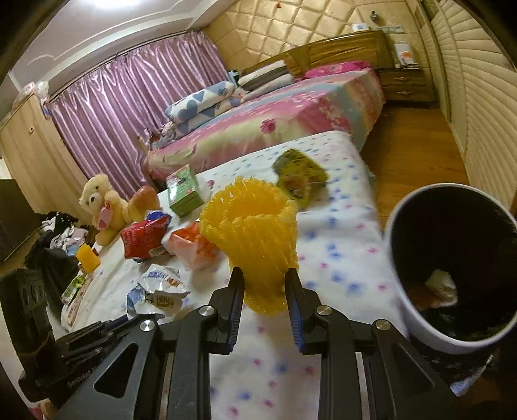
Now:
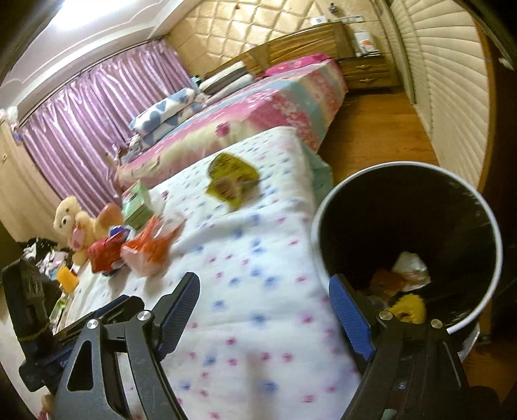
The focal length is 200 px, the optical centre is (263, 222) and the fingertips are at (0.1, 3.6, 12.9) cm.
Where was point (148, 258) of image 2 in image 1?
[198, 250]
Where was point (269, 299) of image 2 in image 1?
[353, 306]
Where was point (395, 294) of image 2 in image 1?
[424, 310]
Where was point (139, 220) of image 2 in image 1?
[187, 207]
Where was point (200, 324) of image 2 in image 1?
[267, 329]
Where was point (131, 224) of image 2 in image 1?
[176, 210]
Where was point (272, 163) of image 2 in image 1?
[338, 167]
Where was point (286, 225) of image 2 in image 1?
[364, 232]
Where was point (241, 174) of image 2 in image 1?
[313, 174]
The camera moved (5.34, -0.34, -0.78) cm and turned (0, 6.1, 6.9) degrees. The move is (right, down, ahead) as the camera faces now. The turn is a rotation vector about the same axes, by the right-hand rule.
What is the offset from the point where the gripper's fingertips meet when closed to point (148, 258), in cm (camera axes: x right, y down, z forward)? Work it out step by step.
Match in image 1: (198, 250)
Lens distortion: too large to triangulate
Estimated depth: about 21.5 cm
Right of the camera: about -14.1 cm
Down from the camera: about 4.5 cm
From the fingertips = (right, down, depth) - fingertips = (-14.1, 4.5, 21.5) - (0.1, 3.6, 12.9) = (-14.2, 0.9, 8.6) cm
Is that point where the fingertips would close? no
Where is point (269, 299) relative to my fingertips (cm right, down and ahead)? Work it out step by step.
Match in image 1: (353, 306)
Lens distortion: too large to triangulate
Estimated depth: about 14.1 cm
Right of the camera: about 0.4 cm
Down from the camera: about 5.8 cm
From the fingertips = (right, down, depth) - fingertips = (0.4, 5.8, 14.1) - (0.1, 3.6, 12.9) = (0.3, 2.2, 1.2) cm
Is that point where the fingertips would close? no
